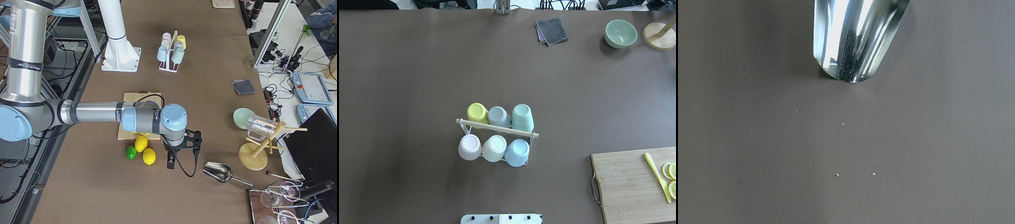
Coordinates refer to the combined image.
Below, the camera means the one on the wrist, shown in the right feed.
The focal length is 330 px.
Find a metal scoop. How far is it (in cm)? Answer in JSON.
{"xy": [858, 25], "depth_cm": 33.6}
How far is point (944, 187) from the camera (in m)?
0.357
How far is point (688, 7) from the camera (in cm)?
36.5
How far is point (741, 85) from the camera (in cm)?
36.3
